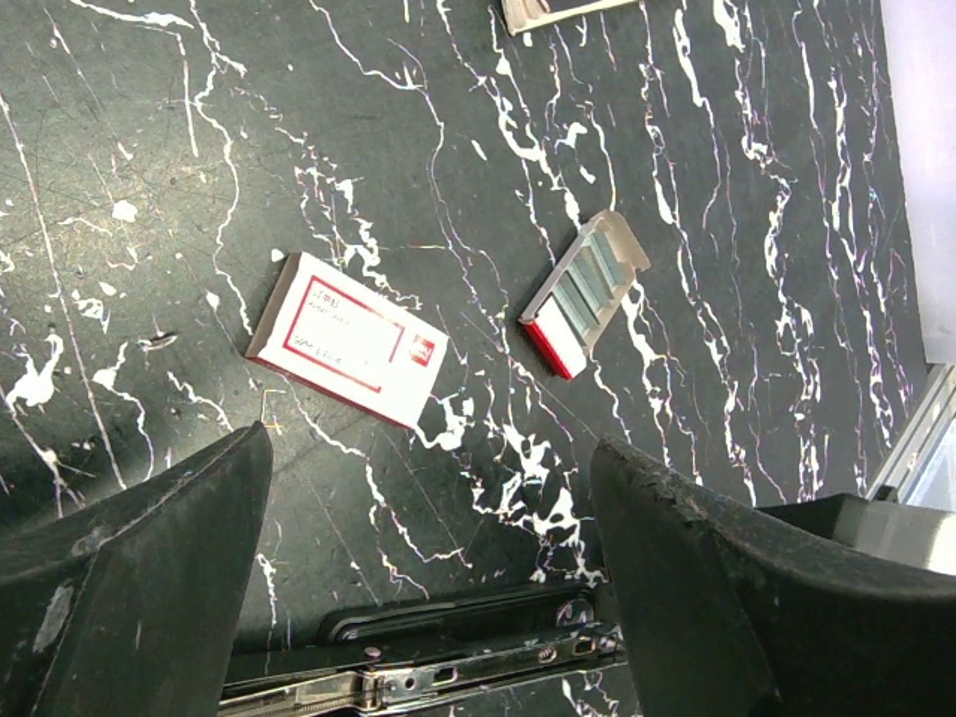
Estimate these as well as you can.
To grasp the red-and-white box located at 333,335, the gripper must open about 3.9 cm.
